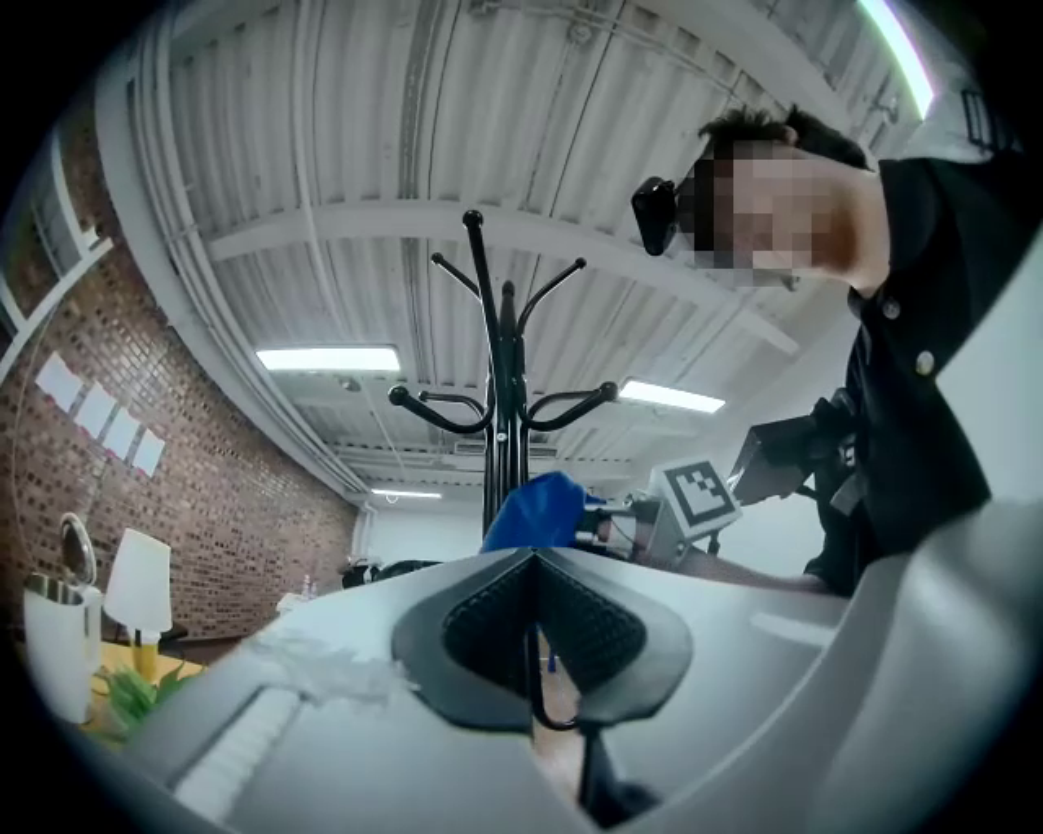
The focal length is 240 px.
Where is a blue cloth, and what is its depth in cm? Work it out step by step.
Position in the image: (541, 513)
Edge pixels: (506, 503), (572, 539)
Size in the image = √((572 - 506)² + (539 - 503)²) = 75 px
Actual size ≈ 6.4 cm
Distance from the camera = focal length × actual size / size in the image = 240 × 6.4 / 75 = 20.5 cm
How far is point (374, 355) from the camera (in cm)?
139.2
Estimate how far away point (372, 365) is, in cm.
145.5
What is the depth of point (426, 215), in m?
1.046
